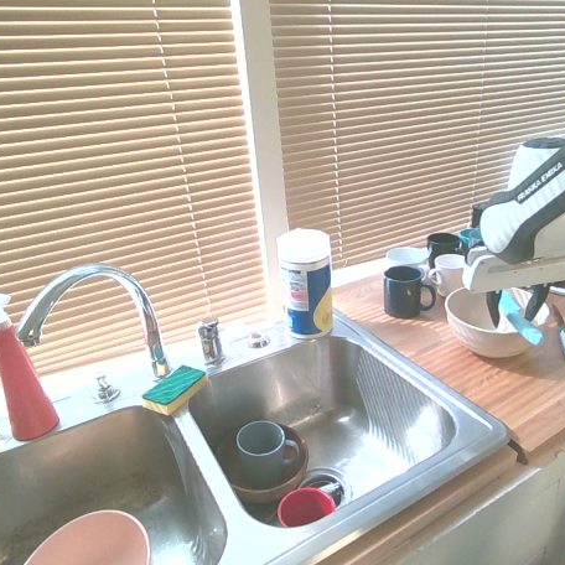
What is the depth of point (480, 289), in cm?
83.3
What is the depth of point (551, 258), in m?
0.818
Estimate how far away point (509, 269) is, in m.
0.820
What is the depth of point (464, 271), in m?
0.838
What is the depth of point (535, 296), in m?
0.877
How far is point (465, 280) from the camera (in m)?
0.835
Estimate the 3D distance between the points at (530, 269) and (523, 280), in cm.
2.3
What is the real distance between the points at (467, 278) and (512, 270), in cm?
7.4
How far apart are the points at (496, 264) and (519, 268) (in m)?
0.045
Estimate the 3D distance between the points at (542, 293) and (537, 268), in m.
0.066
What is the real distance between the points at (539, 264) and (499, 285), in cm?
7.2
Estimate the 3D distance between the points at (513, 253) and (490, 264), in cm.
16.8
